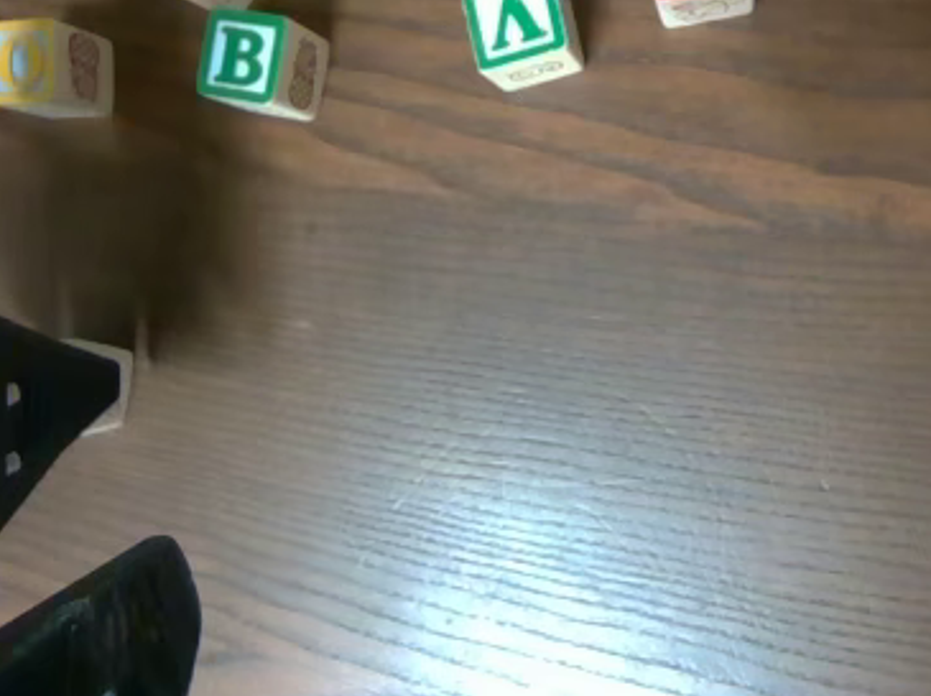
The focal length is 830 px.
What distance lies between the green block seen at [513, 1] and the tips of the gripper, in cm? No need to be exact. 20
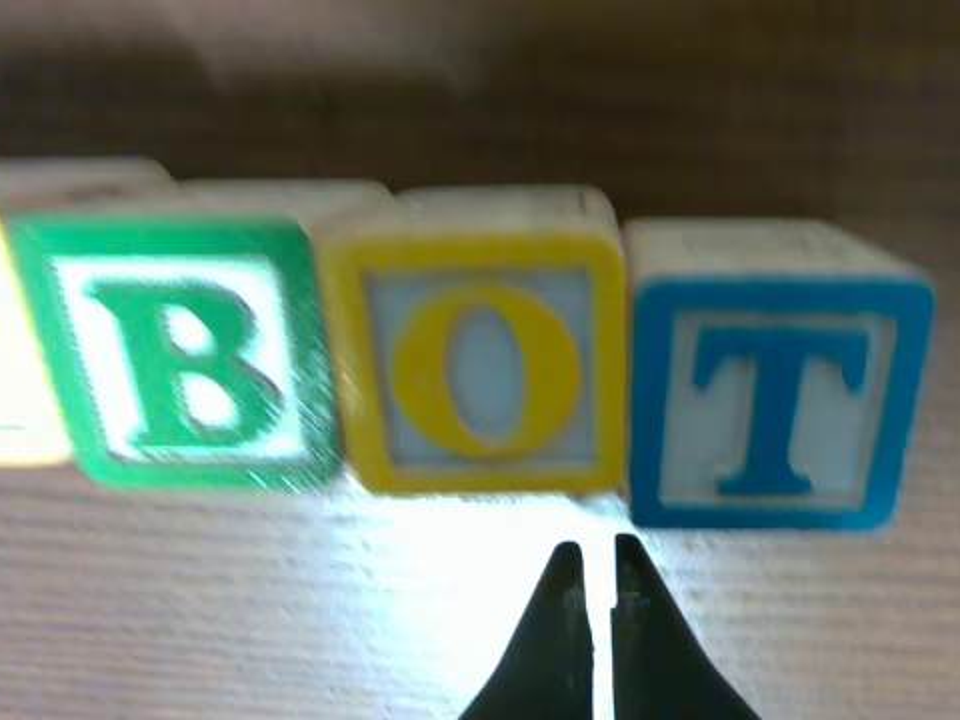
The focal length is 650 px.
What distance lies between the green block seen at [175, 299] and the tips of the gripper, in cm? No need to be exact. 6
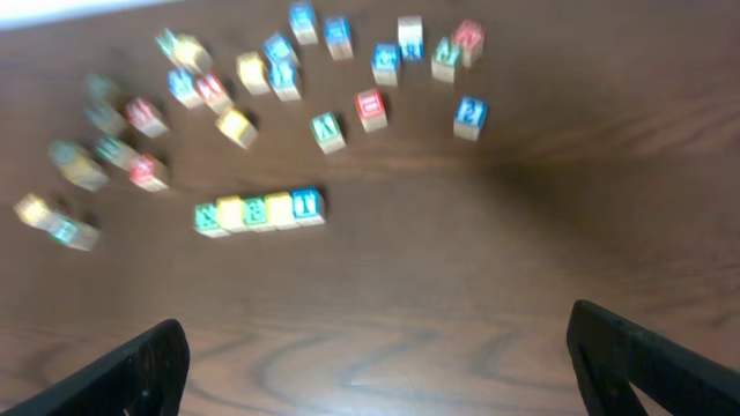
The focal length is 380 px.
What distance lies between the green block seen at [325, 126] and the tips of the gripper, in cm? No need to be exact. 38
